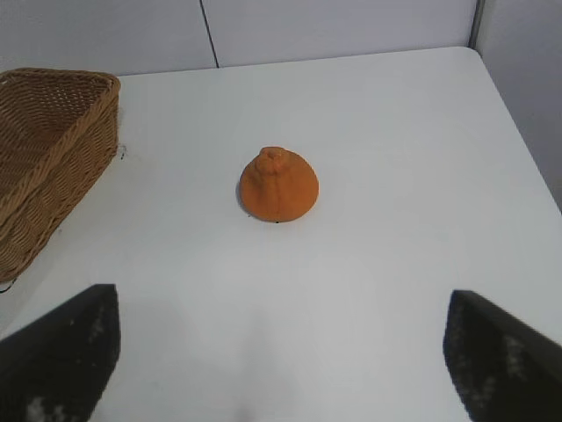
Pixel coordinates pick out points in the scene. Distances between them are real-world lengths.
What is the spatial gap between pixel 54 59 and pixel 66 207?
0.347 metres

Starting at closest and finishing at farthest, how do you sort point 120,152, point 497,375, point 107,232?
point 497,375 → point 107,232 → point 120,152

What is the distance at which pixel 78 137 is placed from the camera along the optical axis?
1.678 ft

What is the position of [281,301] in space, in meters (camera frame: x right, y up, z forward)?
(-0.002, -0.100, 0.447)

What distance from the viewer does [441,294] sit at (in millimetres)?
438

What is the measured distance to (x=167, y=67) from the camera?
0.762 meters

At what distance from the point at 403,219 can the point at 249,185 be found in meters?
0.179

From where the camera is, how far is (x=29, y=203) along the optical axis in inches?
18.23

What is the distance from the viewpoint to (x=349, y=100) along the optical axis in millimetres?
673

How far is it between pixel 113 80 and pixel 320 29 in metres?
0.326

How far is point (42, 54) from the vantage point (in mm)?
744

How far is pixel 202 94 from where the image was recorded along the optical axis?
71.9 cm

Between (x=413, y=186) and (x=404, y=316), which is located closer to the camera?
(x=404, y=316)

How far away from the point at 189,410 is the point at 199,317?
86 mm

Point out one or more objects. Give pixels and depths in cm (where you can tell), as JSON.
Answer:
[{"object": "basket", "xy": [53, 141]}, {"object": "orange", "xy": [278, 185], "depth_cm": 49.9}]

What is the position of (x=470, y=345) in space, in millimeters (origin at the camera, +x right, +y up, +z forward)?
(45, -35, 109)

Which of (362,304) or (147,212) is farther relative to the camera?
(147,212)

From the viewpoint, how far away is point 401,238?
0.488 metres
